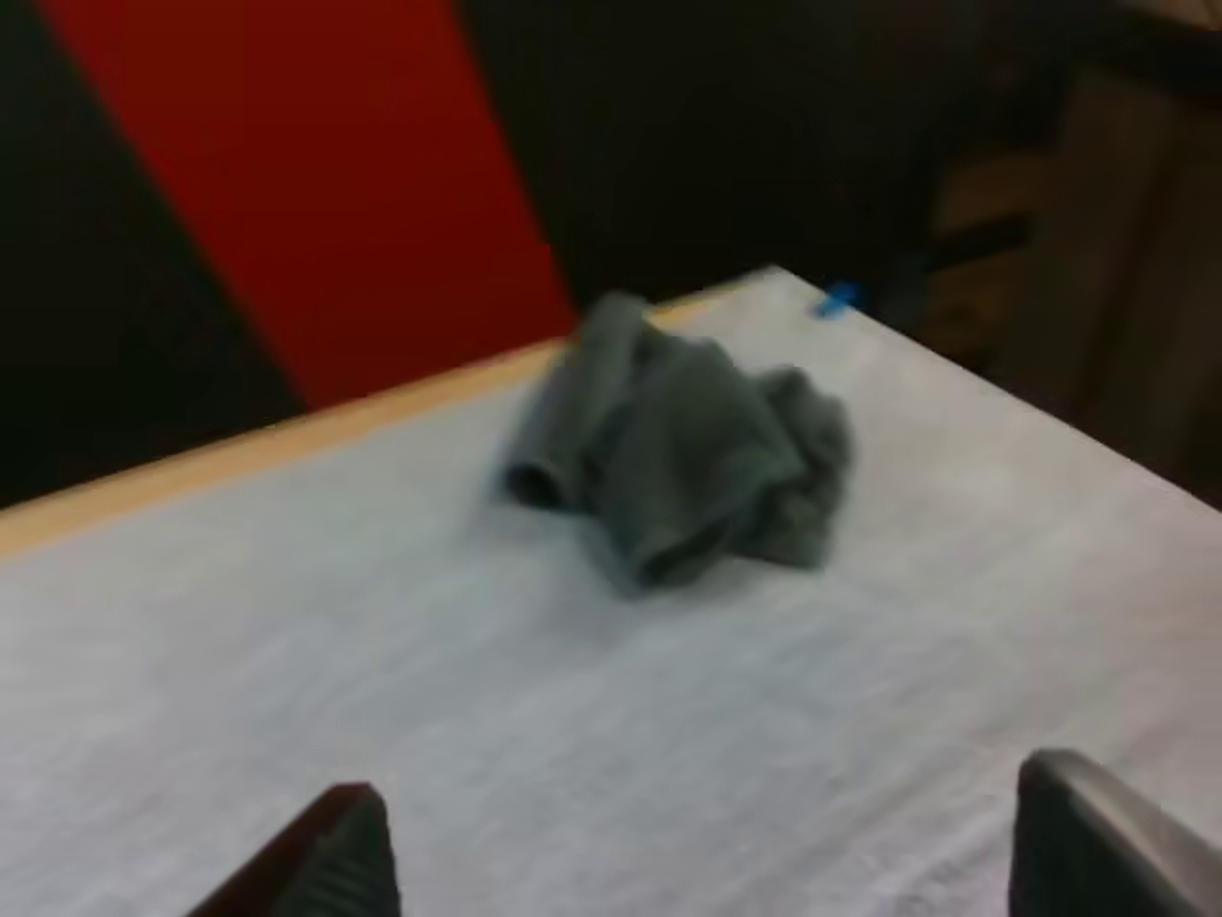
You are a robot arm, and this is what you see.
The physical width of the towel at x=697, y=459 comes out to twenty centimetres.
